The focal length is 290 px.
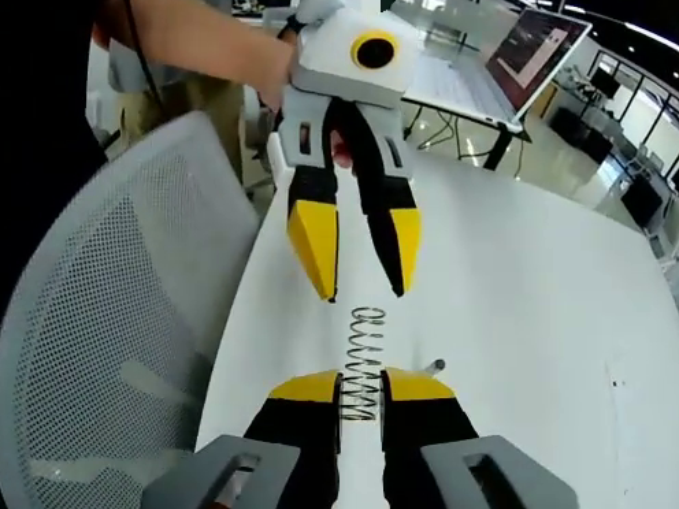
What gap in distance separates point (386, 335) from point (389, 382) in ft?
0.696

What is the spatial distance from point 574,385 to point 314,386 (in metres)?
0.408

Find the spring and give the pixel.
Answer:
(363,371)

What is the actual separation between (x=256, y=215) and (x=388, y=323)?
0.710ft

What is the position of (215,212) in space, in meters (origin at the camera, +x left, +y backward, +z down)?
(0.136, -0.295, -0.045)

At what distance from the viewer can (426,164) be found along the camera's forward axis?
531 mm

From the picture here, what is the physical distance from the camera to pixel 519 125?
0.392m

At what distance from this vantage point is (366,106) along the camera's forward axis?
0.176 m

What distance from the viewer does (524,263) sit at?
1.333ft

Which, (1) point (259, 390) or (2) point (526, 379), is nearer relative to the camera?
(1) point (259, 390)

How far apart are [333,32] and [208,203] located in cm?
22.0

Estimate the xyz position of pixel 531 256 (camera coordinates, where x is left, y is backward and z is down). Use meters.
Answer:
(-0.330, -0.421, 0.007)

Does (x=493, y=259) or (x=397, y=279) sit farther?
(x=493, y=259)

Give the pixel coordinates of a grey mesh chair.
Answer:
[108,334]

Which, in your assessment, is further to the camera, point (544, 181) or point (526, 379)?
point (544, 181)

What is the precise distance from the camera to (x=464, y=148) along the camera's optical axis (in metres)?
2.302

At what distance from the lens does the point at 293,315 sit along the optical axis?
303mm

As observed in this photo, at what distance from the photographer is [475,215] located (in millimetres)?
458

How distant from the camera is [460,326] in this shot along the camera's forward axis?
0.322 m
